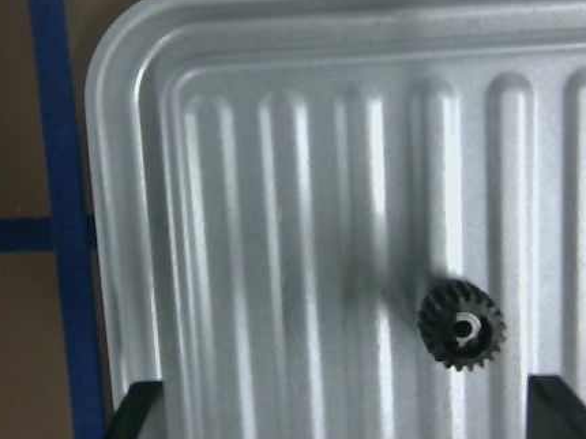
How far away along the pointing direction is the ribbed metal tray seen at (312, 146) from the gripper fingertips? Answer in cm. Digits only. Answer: 1.7
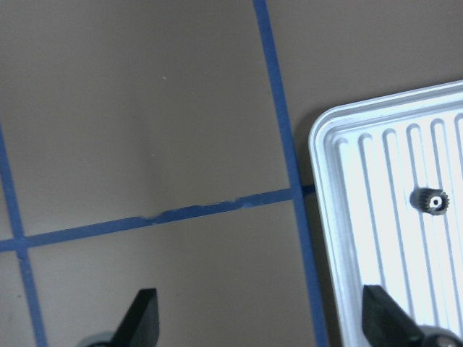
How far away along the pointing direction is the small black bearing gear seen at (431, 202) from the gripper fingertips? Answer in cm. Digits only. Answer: 11.3
